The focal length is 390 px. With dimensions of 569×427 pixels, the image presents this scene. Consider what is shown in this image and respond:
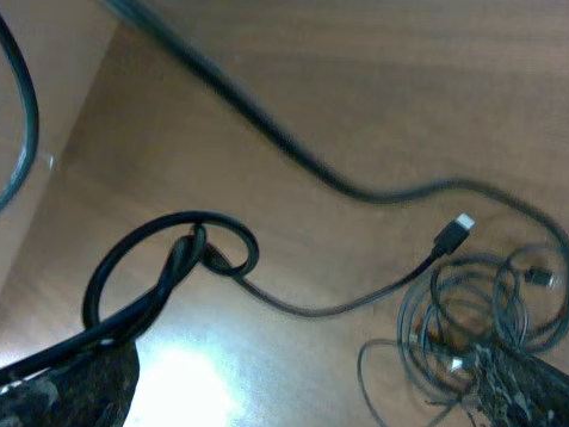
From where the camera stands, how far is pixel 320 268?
1.419 feet

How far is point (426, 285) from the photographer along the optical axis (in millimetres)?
366

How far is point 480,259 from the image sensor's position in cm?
34.5

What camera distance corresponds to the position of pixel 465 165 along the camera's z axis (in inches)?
14.70

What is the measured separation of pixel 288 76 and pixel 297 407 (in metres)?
0.41

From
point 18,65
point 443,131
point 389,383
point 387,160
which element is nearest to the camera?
point 389,383

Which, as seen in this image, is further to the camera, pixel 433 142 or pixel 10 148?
pixel 10 148

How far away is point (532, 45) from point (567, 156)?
0.12 m

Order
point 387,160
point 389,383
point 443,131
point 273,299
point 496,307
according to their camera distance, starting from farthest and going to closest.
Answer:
point 273,299 > point 387,160 > point 443,131 > point 389,383 > point 496,307

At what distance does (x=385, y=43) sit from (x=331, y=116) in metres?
0.11

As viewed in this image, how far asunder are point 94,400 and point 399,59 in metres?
0.46

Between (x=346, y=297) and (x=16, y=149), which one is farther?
(x=16, y=149)

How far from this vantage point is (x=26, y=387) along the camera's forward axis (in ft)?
0.22

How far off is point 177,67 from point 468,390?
0.63 m

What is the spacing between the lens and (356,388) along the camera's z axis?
380 mm

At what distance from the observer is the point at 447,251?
1.191 feet

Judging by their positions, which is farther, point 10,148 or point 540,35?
point 10,148

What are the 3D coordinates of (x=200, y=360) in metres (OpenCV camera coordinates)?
(-0.103, 0.184, 0.492)

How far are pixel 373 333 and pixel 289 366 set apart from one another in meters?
0.10

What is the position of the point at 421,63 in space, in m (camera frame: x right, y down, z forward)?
(0.156, -0.170, 0.427)

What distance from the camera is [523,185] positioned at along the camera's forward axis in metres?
0.34

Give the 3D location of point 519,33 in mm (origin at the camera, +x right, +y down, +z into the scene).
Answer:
(240, -183, 375)

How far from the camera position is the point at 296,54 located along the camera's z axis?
53.2cm
